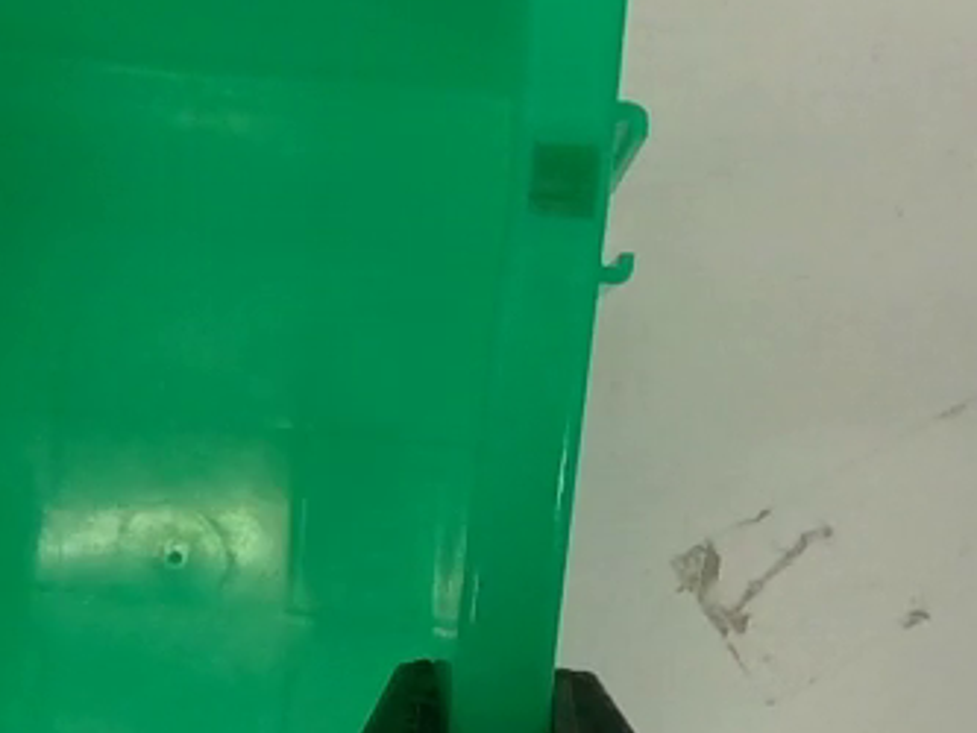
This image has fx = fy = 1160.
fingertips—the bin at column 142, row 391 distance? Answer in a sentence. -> Measured at the fingertips, my distance to the bin at column 142, row 391 is 10 cm.
